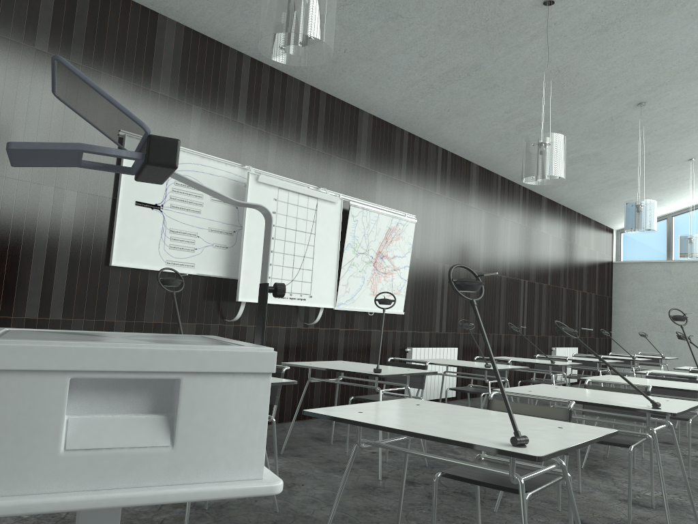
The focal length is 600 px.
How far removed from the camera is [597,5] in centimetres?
554

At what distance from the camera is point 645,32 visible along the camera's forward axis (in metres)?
6.08

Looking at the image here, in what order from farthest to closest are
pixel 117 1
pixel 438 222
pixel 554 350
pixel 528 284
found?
1. pixel 554 350
2. pixel 528 284
3. pixel 438 222
4. pixel 117 1

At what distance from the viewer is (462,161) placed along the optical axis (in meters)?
8.21

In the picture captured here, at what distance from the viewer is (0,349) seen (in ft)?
3.28

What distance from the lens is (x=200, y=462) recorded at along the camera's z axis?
1.14 meters

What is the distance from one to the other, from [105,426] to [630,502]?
2.98 m

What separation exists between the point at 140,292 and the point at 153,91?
154cm

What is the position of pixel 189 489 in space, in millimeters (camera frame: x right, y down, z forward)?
(-293, 416, 1107)

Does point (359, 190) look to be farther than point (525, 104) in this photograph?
No

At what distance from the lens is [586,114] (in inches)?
299

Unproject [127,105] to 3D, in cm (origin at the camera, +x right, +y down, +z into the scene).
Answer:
(-164, -115, 446)

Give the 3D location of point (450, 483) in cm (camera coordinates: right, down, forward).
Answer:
(65, 140, 383)

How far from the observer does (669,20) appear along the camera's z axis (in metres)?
5.96

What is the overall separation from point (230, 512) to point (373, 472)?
1216mm

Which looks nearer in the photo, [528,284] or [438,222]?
[438,222]

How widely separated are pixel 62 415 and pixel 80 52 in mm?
3867

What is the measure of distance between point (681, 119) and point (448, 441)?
806 cm

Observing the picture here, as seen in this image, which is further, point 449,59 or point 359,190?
point 359,190

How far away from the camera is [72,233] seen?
4.10 meters

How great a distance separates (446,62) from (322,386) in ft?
11.3

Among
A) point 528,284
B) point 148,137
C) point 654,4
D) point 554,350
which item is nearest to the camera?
point 148,137

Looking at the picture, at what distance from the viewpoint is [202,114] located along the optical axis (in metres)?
4.98
